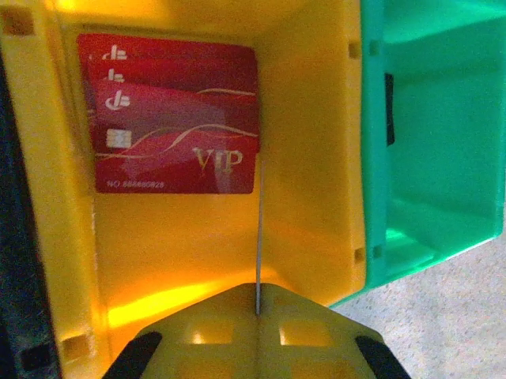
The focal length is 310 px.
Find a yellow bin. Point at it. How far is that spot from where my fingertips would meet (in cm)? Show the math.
Where the fingertips would meet: at (257, 301), depth ≈ 9.3 cm
Yellow bin: at (129, 260), depth ≈ 16.1 cm
Forward = object depth − fingertip depth = 16.1 − 9.3 = 6.8 cm
Right of the fingertips ≈ -6.6 cm
Down from the fingertips ≈ 0.3 cm
Total distance = √(forward² + right² + down²) = √(6.8² + (-6.6)² + 0.3²) = 9.5 cm
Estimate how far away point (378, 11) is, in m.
0.124
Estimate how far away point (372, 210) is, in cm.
13.6
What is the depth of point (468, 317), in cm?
34.1
